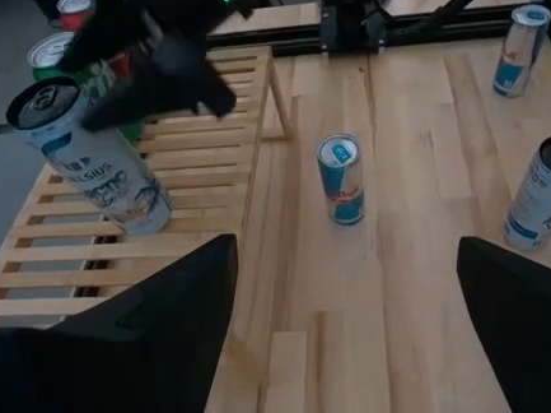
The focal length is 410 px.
The span of the blue-and-silver can near x=339, y=149 from edge to edge is five centimetres.
For the blue-and-silver can near x=339, y=149 versus the green can near x=102, y=75, the deeper object is the blue-and-silver can.
